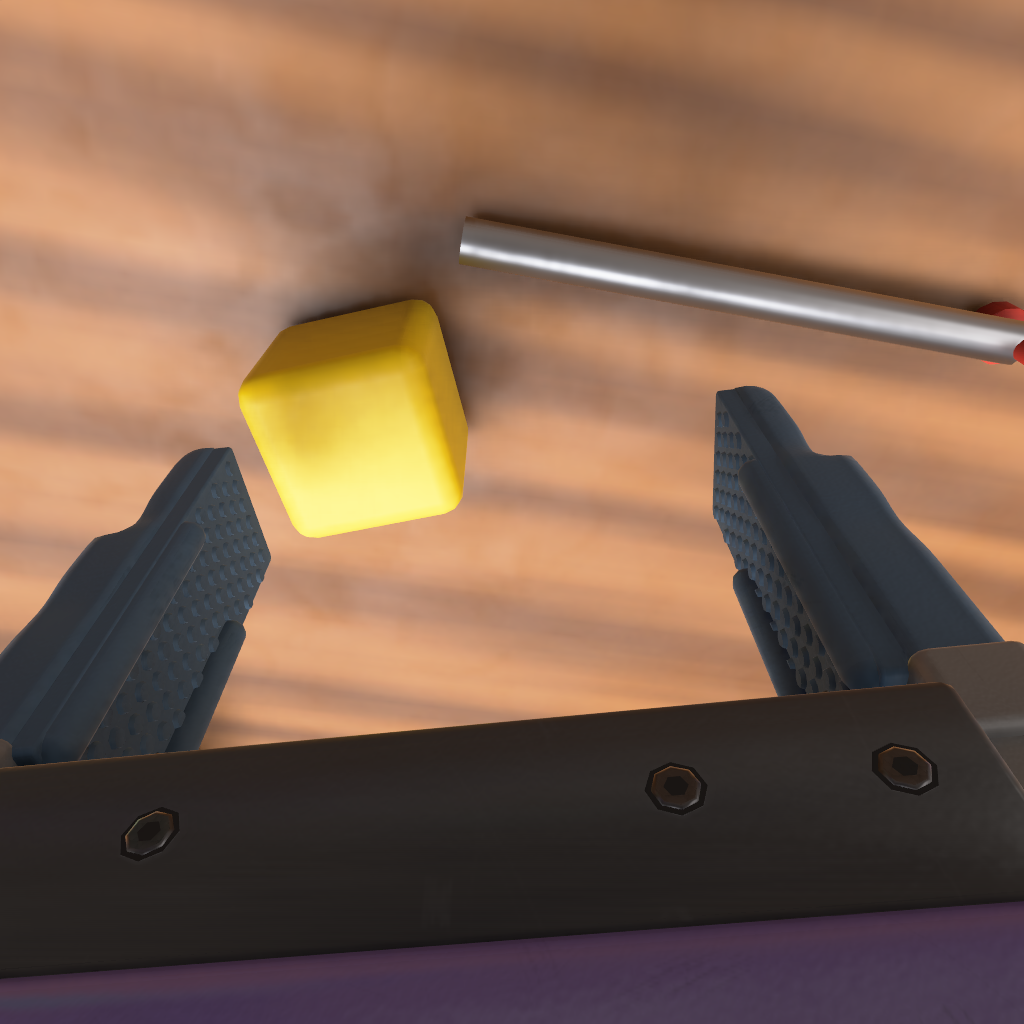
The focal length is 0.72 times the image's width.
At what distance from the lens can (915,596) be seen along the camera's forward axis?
0.288ft

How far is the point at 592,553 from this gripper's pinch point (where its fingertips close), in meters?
0.11

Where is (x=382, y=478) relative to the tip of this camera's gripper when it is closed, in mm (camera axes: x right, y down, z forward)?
(-25, -1, 30)

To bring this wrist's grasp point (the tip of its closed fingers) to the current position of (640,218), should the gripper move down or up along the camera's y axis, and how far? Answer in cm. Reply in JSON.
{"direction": "up", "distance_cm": 7.0}

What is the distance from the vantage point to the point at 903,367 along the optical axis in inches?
8.60

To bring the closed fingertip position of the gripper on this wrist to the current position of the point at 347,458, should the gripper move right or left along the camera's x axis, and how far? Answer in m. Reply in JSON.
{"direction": "left", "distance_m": 0.033}

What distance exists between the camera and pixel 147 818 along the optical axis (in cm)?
6.3

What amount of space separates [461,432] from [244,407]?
5.8 cm

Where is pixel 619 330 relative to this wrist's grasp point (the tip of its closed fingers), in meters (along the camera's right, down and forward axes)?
(0.037, -0.044, 0.058)

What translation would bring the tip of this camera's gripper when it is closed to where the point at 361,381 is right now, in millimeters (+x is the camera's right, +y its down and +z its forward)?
(-28, -23, 17)

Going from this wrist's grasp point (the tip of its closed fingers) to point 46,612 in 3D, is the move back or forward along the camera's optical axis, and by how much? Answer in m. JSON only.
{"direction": "back", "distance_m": 0.046}

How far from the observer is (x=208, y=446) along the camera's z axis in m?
0.23

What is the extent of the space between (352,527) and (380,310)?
5.8 centimetres

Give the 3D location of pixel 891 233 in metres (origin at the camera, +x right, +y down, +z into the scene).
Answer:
(0.100, -0.074, 0.198)

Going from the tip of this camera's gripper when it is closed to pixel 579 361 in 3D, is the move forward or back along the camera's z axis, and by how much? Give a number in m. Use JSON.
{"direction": "forward", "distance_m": 0.063}

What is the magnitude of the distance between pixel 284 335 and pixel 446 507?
63 mm

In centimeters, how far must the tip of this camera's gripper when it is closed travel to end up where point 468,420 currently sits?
7.6

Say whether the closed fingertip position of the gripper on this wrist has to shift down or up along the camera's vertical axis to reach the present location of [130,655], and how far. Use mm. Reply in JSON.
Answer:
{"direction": "down", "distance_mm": 26}

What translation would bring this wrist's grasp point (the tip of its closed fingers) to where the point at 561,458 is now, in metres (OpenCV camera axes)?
(0.022, -0.010, 0.080)

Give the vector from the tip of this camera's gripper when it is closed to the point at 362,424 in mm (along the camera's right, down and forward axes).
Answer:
(-28, -14, 23)
